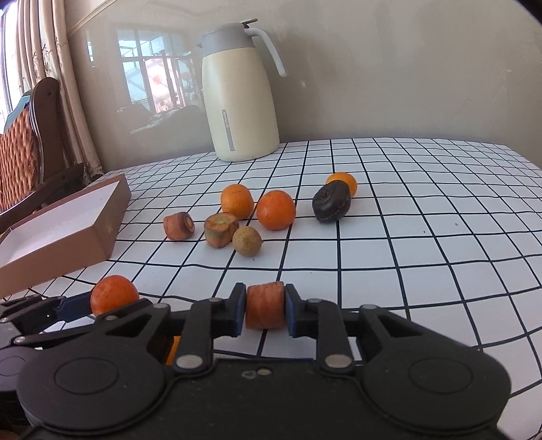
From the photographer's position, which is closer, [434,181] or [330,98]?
[434,181]

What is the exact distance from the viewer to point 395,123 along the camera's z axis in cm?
47.2

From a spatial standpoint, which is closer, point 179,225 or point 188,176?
point 179,225

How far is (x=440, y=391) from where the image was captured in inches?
1.50

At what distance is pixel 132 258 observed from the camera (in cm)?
25.2

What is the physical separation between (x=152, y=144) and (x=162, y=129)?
57mm

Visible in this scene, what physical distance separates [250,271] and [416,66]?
54.2cm

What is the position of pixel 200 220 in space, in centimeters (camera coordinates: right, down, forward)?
(-7.9, -1.2, 29.7)

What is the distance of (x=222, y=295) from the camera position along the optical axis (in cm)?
18.7

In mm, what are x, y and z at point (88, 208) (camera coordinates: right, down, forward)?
(-340, -42, 398)

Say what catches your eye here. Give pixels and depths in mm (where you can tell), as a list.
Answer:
- small orange (346, 180)
- carrot chunk (265, 305): 133 mm
- small tan round fruit (246, 240): 208 mm
- dark wrinkled fruit (331, 201): 229 mm

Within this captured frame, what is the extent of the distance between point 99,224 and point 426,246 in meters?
0.340

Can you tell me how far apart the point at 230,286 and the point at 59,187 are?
0.694 meters

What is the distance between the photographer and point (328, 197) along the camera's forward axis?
233 mm

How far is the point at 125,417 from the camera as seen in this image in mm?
34

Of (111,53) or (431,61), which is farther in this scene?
(111,53)

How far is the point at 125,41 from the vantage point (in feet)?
1.534

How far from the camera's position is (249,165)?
1.434 ft
